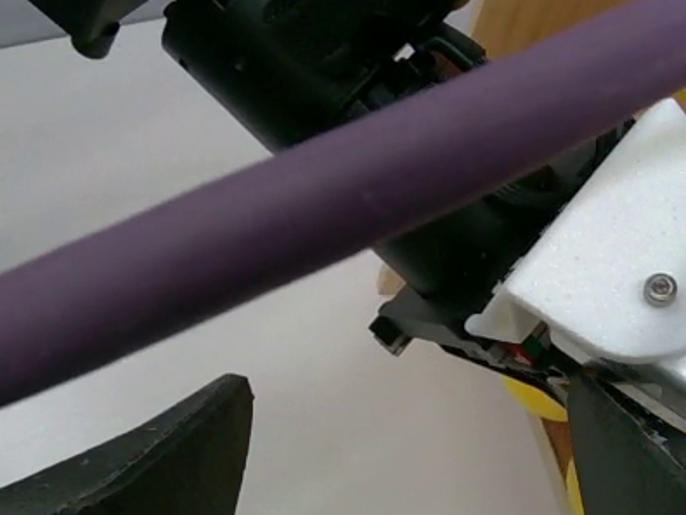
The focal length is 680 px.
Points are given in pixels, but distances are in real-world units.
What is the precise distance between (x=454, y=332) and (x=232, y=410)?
0.222 ft

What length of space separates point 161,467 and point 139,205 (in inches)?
24.09

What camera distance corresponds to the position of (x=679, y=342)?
0.106 meters

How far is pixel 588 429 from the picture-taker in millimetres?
124

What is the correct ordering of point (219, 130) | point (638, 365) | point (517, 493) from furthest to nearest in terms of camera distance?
point (219, 130) → point (517, 493) → point (638, 365)

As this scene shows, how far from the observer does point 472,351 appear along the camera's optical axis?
0.624 feet

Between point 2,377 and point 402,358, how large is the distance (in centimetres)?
57.5

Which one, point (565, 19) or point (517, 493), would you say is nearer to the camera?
point (565, 19)

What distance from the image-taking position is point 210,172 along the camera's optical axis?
2.382 feet

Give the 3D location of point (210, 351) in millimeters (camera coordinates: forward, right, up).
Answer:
(593, -111, -81)

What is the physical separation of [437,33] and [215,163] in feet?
1.920

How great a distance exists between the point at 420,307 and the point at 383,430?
1.281 feet

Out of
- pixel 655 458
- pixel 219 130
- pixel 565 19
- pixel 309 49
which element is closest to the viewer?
pixel 655 458

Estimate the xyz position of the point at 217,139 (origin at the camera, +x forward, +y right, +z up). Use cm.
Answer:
(76.0, -13.3, 12.6)

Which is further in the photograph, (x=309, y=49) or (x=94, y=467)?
(x=309, y=49)

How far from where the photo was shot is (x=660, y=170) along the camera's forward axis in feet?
0.385

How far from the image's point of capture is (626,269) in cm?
11.3

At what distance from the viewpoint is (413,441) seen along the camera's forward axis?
567 millimetres

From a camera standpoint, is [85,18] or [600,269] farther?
[85,18]

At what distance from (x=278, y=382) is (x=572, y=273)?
0.488 meters

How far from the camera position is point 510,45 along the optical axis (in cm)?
45.6

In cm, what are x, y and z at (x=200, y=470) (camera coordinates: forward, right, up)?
(11.5, -2.4, -3.6)

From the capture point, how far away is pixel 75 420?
537 mm
